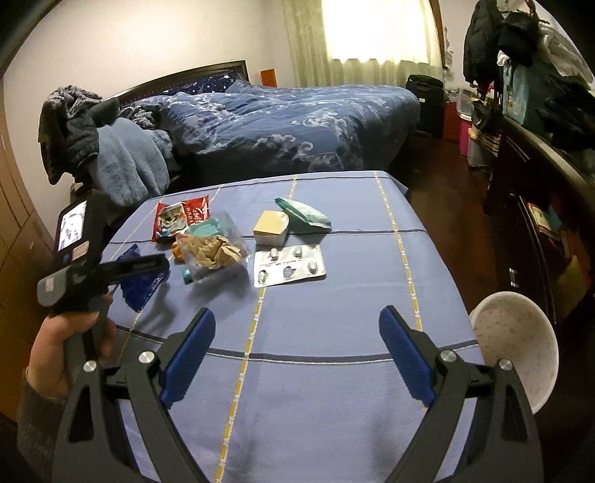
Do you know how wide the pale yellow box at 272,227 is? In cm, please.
About 4.5cm across.
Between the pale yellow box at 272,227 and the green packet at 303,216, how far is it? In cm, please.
approx 4.2cm
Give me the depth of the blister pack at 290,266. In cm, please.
Roughly 26.0cm from the viewpoint.
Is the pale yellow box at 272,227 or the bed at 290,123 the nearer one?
It looks like the pale yellow box is nearer.
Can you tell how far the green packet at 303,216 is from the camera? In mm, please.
I'd say 281mm.
